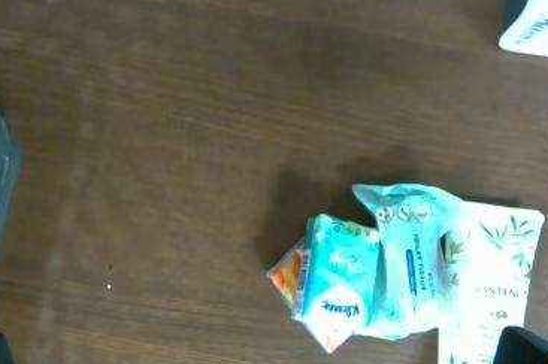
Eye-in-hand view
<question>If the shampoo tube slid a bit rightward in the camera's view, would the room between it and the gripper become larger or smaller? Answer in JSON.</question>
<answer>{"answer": "larger"}</answer>
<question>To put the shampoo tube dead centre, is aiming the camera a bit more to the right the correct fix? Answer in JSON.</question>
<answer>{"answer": "yes"}</answer>
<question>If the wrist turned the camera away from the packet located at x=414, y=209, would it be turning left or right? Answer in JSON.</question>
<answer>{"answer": "left"}</answer>
